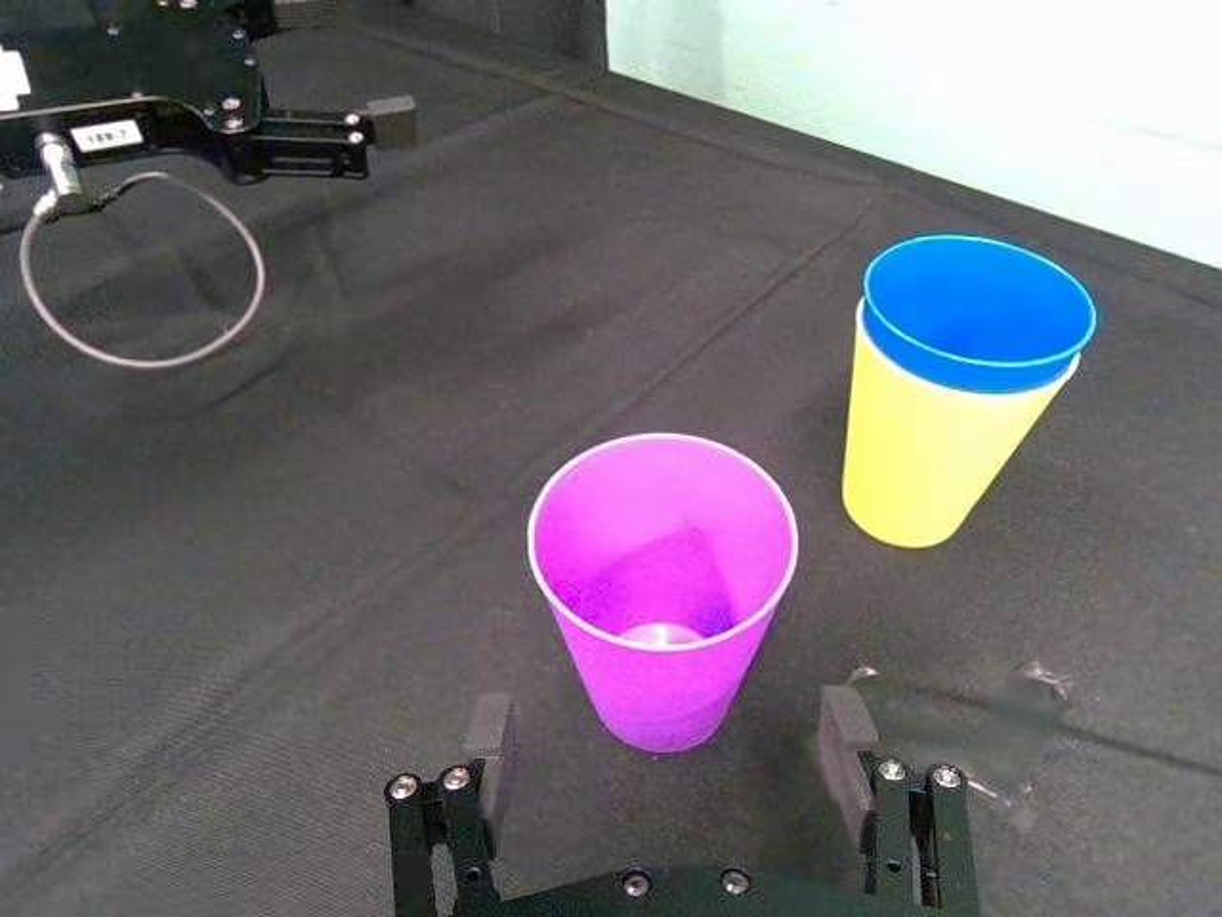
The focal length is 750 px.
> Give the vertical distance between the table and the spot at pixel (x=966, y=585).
0.0 cm
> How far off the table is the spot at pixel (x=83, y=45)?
13.2 cm
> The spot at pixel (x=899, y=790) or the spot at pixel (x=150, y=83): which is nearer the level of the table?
the spot at pixel (x=899, y=790)
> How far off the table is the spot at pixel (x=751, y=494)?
7.4 cm
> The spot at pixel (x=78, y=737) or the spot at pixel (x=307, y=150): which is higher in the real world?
the spot at pixel (x=307, y=150)
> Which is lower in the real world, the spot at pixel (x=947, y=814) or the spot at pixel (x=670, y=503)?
the spot at pixel (x=670, y=503)
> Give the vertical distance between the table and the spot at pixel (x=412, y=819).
9.1 cm
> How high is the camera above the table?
22.5 cm
